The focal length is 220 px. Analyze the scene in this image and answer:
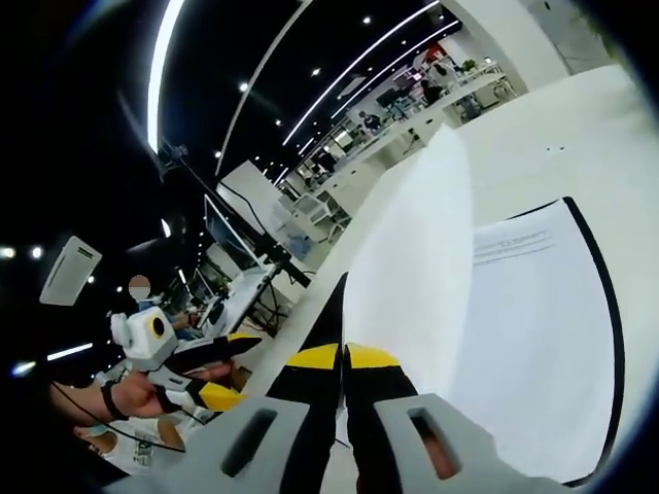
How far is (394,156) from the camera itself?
2.977 metres

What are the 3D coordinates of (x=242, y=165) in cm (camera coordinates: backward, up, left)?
(-444.2, 201.8, 221.9)

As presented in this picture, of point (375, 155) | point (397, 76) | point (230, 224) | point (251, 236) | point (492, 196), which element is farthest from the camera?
point (397, 76)

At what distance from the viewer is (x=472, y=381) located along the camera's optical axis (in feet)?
0.445

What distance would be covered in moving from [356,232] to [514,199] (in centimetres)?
48.4

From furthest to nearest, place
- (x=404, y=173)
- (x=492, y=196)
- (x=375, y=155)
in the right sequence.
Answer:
1. (x=375, y=155)
2. (x=404, y=173)
3. (x=492, y=196)

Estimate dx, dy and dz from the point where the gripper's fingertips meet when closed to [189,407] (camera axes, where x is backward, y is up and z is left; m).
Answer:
(-0.016, -0.099, 0.157)

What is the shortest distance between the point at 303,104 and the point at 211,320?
5146mm

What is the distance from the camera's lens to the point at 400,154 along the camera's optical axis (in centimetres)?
310.3

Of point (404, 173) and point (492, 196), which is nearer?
point (492, 196)

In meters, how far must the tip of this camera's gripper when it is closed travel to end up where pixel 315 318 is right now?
0.345

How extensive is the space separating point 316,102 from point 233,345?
5.539 meters

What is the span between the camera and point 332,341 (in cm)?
35.0

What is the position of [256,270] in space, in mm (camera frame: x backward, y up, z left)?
(-546, -48, 213)

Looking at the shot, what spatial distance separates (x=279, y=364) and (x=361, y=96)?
637.8 centimetres

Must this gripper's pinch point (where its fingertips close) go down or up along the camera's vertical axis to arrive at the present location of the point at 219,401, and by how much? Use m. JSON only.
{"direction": "down", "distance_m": 0.081}

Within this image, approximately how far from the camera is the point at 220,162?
12.069ft

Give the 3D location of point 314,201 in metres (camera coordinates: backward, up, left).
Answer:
(-3.221, 0.766, 0.351)

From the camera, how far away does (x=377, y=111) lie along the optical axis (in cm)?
483.3

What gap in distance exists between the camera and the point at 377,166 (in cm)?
264.0

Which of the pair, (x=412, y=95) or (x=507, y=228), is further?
(x=412, y=95)

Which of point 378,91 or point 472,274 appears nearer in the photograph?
point 472,274

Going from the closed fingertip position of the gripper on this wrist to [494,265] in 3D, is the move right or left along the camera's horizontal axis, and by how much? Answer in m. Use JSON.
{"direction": "right", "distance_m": 0.178}

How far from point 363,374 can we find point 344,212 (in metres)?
3.320

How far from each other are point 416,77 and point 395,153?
2402 millimetres

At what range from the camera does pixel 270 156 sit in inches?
210.36

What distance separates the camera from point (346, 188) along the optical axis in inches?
108.39
